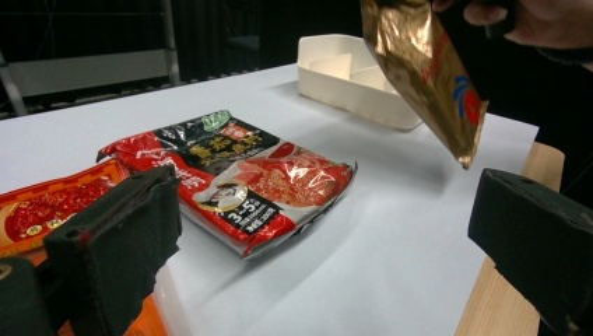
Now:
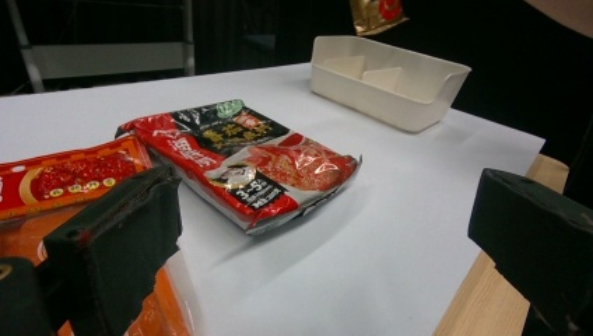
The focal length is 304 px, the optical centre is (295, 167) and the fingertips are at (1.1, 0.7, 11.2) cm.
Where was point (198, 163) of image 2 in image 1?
[186, 184]
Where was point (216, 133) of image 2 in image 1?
[203, 148]
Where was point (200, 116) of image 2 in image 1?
[186, 132]
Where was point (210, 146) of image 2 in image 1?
[198, 163]
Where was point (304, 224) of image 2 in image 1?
[302, 242]
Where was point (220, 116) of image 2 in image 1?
[206, 130]
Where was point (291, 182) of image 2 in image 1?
[285, 199]
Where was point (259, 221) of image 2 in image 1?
[255, 247]
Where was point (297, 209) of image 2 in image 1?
[293, 229]
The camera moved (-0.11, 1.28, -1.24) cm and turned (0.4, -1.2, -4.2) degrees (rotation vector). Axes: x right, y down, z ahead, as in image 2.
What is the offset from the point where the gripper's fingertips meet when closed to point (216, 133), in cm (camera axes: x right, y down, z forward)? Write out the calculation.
Same point in image 1: (203, 148)
Lens distortion: small
With the camera's turn undone = (203, 148) rotated by (-0.4, 1.2, 4.2) degrees = (211, 144)
Parallax in y = 144 - 133 = 11 px
Pixels from centre = 144 - 167 = -23 px
Depth = (focal length * move down - pixels from centre * move ahead) / parallax = (304 * 1.28 - (-23) * (-1.24)) / 11 = (389.12 - 28.52) / 11 = 360.6 / 11 = 32.8 cm
Right of the camera = (x - centre x) * depth / focal length = (216 - 295) * 32.8 / 304 = -8.5 cm
Down from the camera = (y - centre y) * depth / focal length = (133 - 167) * 32.8 / 304 = -3.7 cm
Offset = (right, down, depth) - fingertips = (-8.5, -3.7, 32.8) - (1.1, 0.7, 11.2) = (-9.6, -4.4, 21.6) cm
Would closing now pinch that exact spot? no
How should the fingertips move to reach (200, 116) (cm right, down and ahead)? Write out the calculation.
Same point in image 1: (186, 132)
Lens distortion: small, but there's too little parallax to triangulate reliably
Estimated depth ≈ 33.9 cm
Right of the camera = (x - centre x) * depth / focal length = (200 - 295) * 33.9 / 304 = -10.6 cm
Down from the camera = (y - centre y) * depth / focal length = (116 - 167) * 33.9 / 304 = -5.7 cm
Offset = (right, down, depth) - fingertips = (-10.6, -5.7, 33.9) - (1.1, 0.7, 11.2) = (-11.7, -6.4, 22.7) cm
Would closing now pinch that exact spot? no
